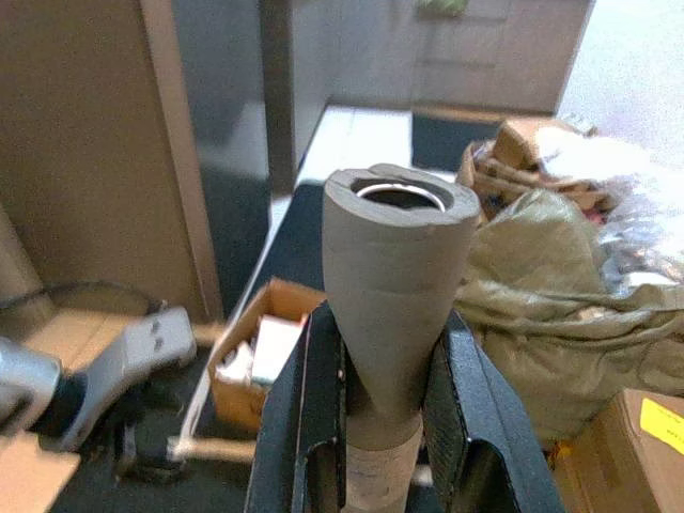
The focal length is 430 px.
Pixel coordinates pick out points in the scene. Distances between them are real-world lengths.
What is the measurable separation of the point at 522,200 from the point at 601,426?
488 millimetres

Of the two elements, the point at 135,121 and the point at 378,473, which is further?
the point at 135,121

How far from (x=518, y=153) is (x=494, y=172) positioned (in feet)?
0.290

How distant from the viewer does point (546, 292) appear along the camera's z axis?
0.868m

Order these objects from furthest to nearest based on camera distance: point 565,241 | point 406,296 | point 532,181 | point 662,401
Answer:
point 532,181 > point 565,241 > point 662,401 > point 406,296

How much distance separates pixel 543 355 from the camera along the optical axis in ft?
2.736

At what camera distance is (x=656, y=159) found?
1.146 meters

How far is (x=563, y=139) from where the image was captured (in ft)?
4.036

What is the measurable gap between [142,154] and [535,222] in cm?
83.5

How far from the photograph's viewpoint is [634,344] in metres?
0.784

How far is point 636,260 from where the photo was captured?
2.948 feet

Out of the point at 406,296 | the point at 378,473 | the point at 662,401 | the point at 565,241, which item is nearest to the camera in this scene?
the point at 406,296

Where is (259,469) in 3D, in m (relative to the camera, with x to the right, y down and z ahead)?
(-0.012, 0.033, 0.064)

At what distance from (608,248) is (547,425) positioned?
0.403m

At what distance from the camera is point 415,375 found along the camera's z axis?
0.083 m

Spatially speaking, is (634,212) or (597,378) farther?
(634,212)

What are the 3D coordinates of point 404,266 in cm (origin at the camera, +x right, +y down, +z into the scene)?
(1.0, 0.3, 6.7)

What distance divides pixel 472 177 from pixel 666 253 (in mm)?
618

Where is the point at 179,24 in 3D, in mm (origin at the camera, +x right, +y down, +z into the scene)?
(-301, -416, 801)

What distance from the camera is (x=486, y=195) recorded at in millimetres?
1320

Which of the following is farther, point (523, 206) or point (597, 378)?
point (523, 206)

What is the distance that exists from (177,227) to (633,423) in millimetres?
985

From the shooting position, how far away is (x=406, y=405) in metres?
0.088
